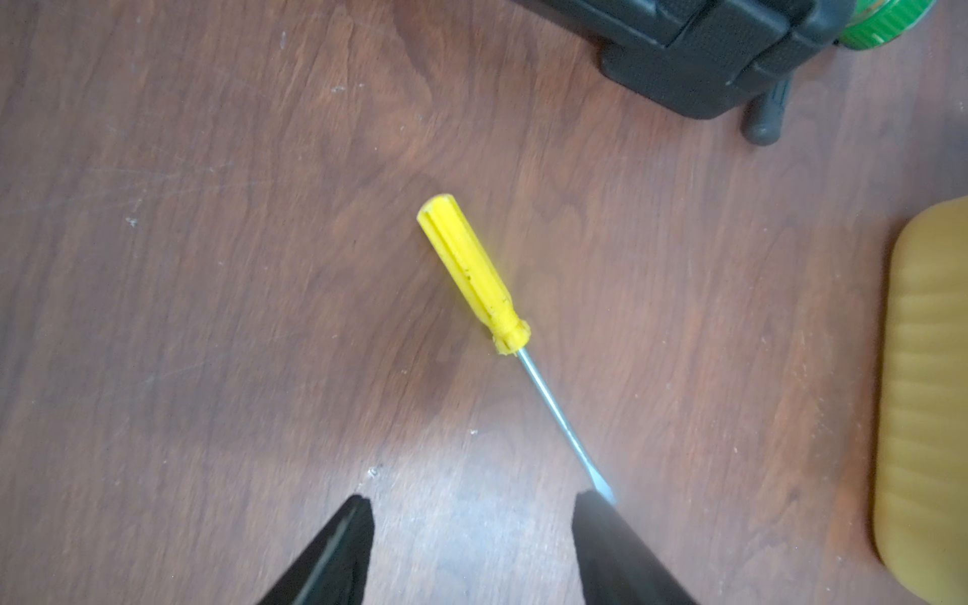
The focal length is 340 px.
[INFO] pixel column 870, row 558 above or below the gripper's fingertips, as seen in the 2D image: below
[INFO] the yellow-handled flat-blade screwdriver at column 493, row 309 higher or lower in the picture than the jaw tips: higher
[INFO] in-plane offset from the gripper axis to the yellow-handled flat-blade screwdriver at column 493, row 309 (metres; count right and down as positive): 0.01, -0.02
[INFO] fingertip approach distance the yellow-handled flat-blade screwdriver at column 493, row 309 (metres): 0.07
